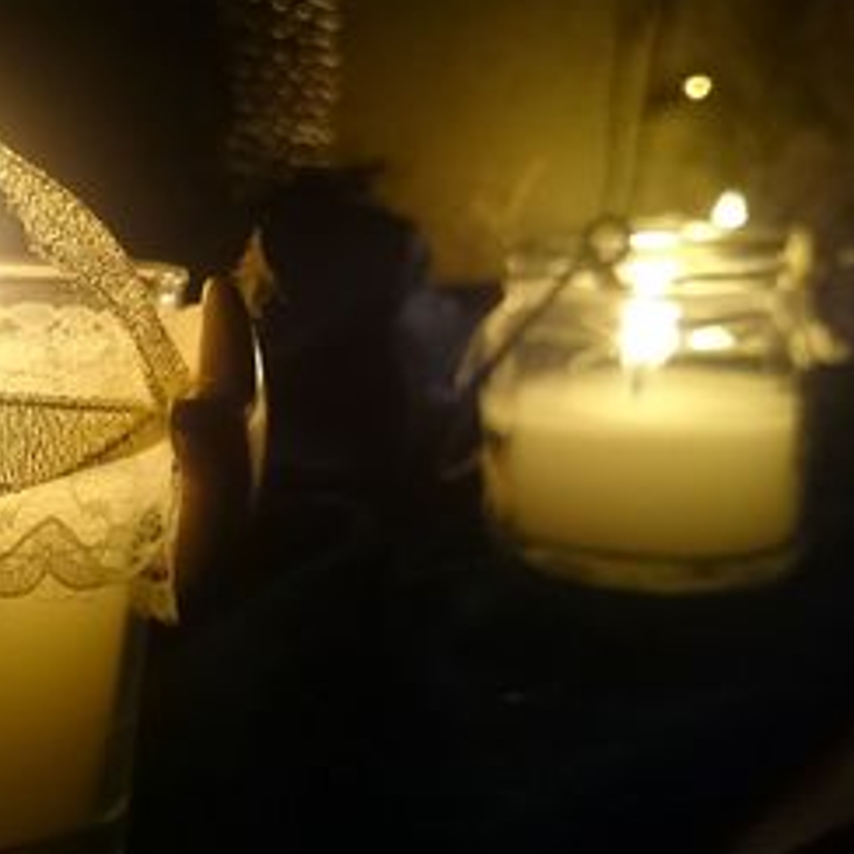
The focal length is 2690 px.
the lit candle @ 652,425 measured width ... 2.6 inches.
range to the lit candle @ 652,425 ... 23.1 inches.
